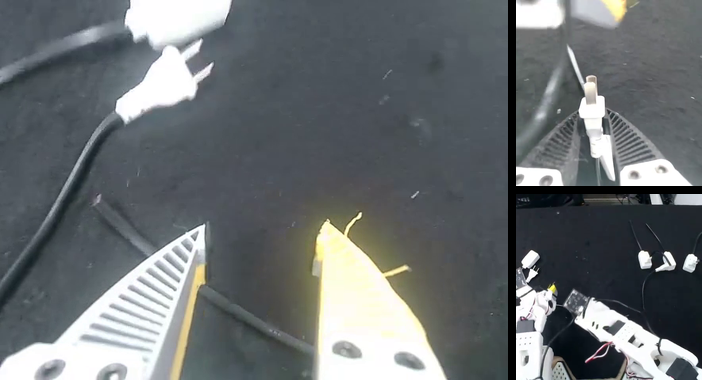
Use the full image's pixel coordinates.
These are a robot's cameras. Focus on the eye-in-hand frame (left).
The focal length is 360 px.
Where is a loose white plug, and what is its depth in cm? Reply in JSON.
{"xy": [159, 79], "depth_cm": 17.9}
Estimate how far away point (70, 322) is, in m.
0.15
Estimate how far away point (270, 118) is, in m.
0.21
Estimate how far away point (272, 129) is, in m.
0.20
